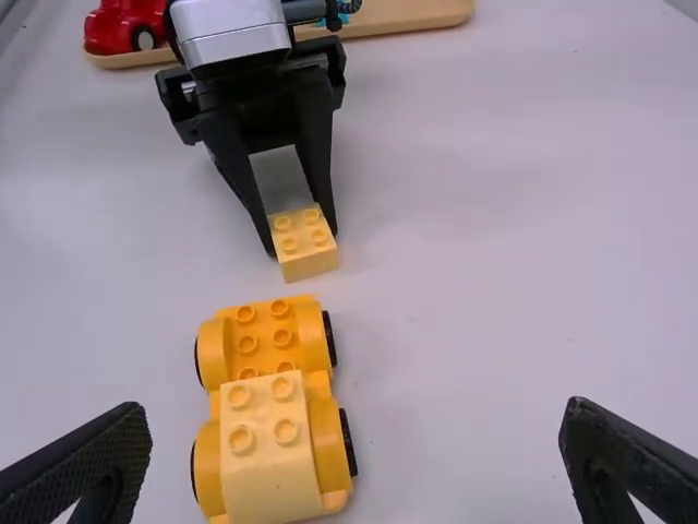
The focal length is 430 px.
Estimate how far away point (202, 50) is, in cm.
16.1
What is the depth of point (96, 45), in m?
0.385
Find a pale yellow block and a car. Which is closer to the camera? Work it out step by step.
Pale yellow block: pixel (267, 463), depth ≈ 14.6 cm
Car: pixel (124, 26), depth ≈ 37.8 cm
Comparison: 14.6 < 37.8
Answer: pale yellow block
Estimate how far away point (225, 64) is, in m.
0.173
